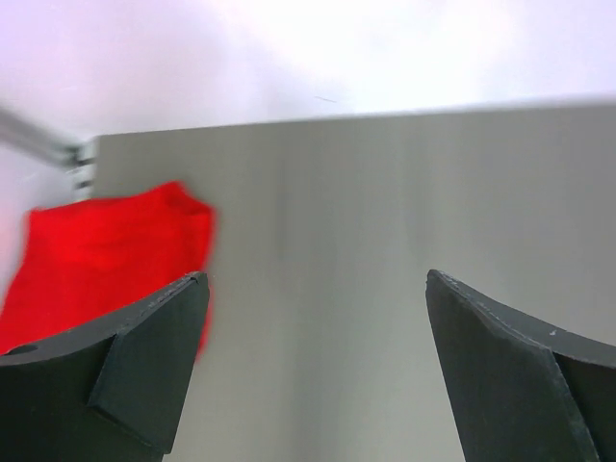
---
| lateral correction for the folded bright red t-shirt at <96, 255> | Left |
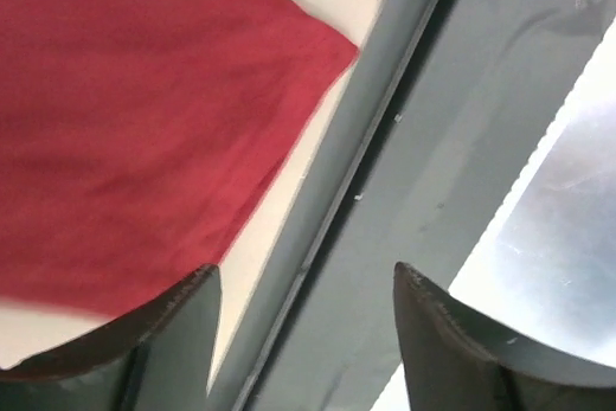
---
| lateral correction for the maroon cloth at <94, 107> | Left |
